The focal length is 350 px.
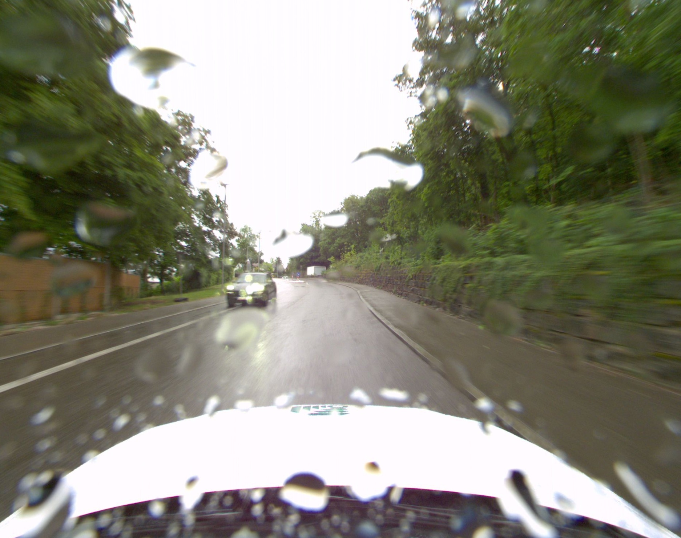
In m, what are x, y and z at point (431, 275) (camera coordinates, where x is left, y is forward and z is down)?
(-4.00, 16.12, 0.31)

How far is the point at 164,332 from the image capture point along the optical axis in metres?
9.28

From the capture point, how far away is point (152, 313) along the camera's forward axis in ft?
41.8

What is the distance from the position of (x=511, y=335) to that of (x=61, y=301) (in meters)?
12.7

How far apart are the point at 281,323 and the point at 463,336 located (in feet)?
18.4

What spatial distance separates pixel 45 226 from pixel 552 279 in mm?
15862

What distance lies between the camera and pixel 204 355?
654 centimetres

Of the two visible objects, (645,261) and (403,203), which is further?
(403,203)

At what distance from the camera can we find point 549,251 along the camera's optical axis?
847cm

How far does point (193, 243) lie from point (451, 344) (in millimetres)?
27224

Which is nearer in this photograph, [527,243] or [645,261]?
[645,261]

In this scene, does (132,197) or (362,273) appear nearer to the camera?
(132,197)

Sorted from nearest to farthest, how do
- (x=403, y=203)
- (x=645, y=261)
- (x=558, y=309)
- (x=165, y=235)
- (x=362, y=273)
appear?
(x=645, y=261)
(x=558, y=309)
(x=165, y=235)
(x=403, y=203)
(x=362, y=273)

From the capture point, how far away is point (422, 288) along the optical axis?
17786 mm

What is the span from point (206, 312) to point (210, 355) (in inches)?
312

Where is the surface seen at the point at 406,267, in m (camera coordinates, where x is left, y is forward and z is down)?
(-4.18, 23.44, -0.07)

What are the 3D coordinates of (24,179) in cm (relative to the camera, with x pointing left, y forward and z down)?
(823, 856, -230)

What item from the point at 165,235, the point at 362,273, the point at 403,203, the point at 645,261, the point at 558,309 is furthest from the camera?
the point at 362,273

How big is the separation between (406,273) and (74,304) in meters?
17.2

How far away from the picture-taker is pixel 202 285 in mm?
34856

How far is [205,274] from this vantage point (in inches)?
1399

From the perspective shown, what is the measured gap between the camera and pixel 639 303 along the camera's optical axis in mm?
5277

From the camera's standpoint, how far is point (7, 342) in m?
7.04
